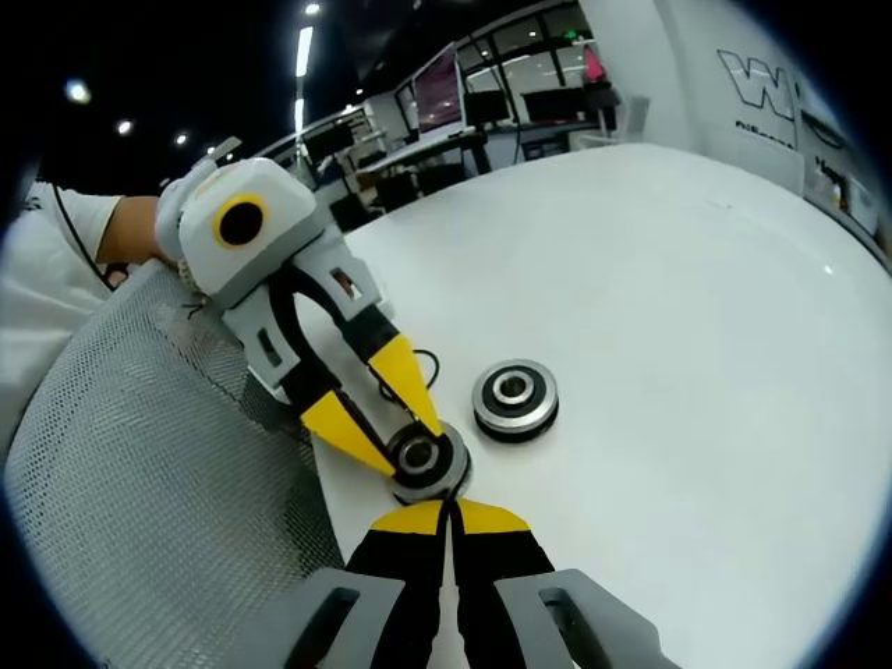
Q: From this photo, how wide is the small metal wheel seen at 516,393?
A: 41 millimeters.
